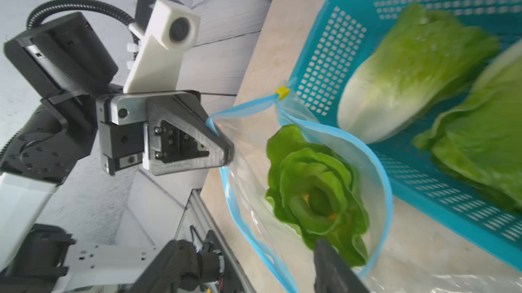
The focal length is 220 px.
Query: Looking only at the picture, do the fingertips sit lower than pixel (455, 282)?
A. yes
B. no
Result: B. no
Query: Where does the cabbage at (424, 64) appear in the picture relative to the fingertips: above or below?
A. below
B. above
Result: B. above
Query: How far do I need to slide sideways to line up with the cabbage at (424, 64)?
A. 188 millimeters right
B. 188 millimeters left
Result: A. 188 millimeters right
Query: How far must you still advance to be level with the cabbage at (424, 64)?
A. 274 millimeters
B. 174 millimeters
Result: B. 174 millimeters
